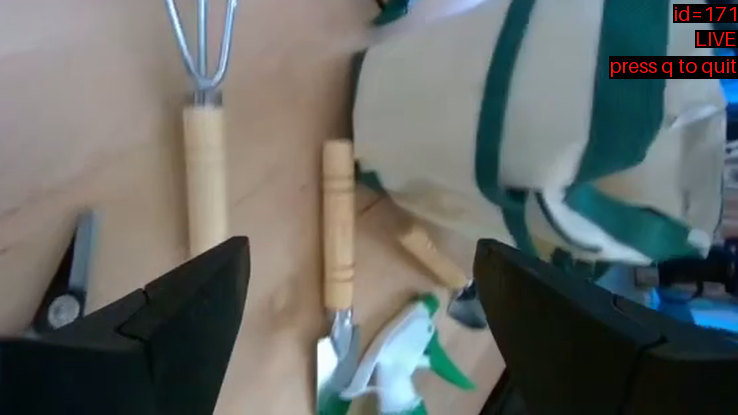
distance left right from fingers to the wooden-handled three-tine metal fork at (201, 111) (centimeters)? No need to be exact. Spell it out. left by six centimetres
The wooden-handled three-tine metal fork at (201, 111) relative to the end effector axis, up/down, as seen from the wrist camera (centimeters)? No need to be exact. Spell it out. up by two centimetres
